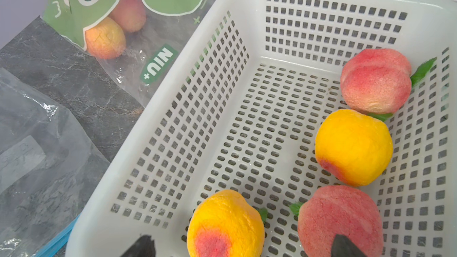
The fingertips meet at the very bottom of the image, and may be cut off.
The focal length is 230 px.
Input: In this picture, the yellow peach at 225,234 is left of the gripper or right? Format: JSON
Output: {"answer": "left"}
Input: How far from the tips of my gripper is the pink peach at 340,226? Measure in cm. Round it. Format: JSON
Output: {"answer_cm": 12}
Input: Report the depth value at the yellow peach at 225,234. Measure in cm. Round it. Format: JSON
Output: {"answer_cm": 19}
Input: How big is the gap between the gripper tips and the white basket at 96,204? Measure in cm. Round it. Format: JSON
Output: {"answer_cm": 15}
